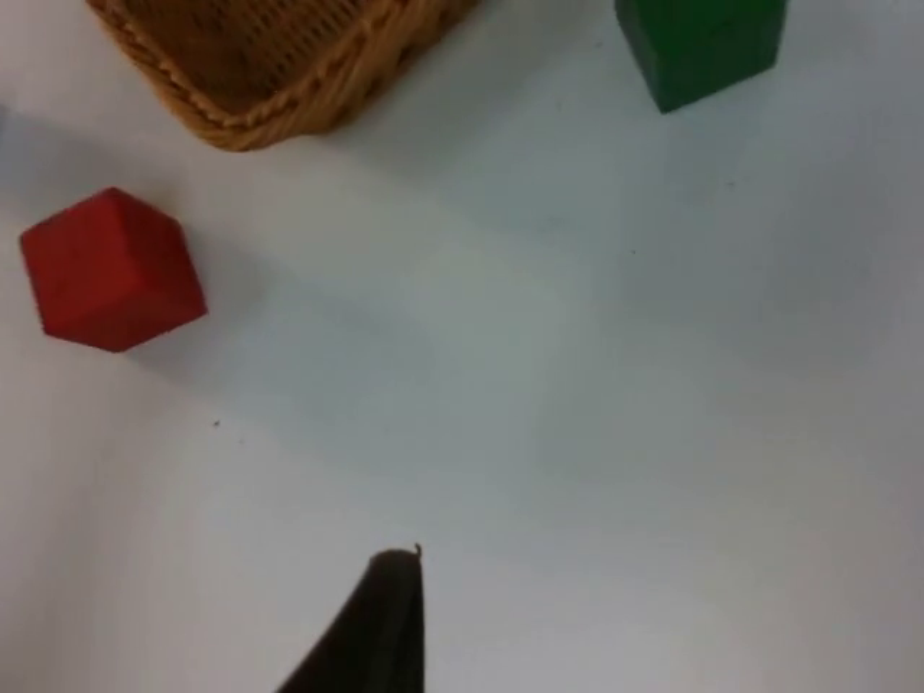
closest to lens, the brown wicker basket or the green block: The green block
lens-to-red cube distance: 36 centimetres
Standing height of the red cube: 5 centimetres
